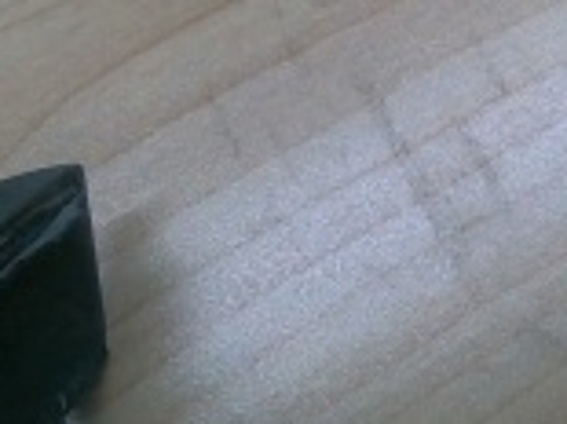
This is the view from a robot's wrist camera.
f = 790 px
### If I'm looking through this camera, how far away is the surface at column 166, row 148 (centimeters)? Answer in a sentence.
The estimated depth of the surface at column 166, row 148 from the camera is 10.7 cm.

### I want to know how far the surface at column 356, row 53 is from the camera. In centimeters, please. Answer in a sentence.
Relative to the camera, the surface at column 356, row 53 sits at a depth of 10.7 cm.

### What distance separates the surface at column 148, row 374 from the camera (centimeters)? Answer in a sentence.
From the lens, the surface at column 148, row 374 is about 10.1 cm away.

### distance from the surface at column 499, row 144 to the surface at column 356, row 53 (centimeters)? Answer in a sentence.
The actual distance between the surface at column 499, row 144 and the surface at column 356, row 53 is close to 2.3 cm.

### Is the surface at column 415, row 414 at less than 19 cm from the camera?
yes

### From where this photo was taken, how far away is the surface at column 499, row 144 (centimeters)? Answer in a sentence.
Judging by eye, the surface at column 499, row 144 is 10.1 cm from the camera.

